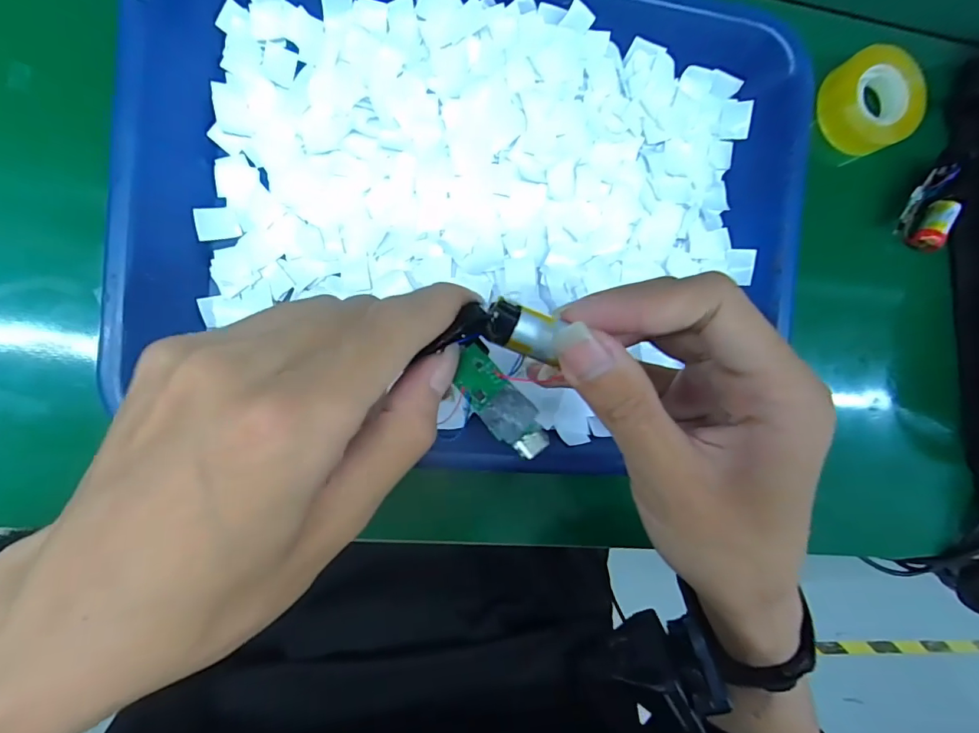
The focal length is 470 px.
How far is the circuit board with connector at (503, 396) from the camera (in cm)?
15.6
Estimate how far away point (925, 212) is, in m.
0.282
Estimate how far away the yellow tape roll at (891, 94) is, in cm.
28.5
